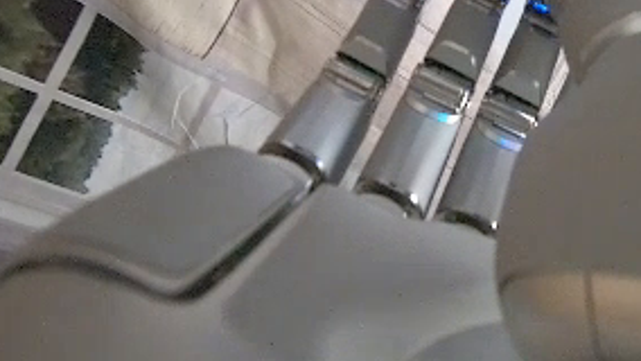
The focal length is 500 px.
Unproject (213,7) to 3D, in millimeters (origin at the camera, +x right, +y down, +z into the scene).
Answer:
(-95, -152, 513)

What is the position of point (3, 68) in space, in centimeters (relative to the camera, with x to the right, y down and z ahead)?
(-26.9, -9.9, 55.7)

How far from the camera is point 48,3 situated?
537 mm

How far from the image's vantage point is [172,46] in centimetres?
53.5

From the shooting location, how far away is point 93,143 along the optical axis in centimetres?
59.6

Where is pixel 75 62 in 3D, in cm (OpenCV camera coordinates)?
(-21.7, -10.8, 56.1)

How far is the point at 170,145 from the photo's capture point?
602mm

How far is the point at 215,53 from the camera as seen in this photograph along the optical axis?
0.538m

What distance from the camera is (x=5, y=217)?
617 mm

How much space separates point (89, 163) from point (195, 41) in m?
0.164

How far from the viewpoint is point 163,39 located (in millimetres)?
533

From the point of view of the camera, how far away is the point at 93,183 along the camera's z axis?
61.4cm

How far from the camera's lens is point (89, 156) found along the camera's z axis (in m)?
0.601

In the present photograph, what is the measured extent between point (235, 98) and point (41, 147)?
7.09 inches
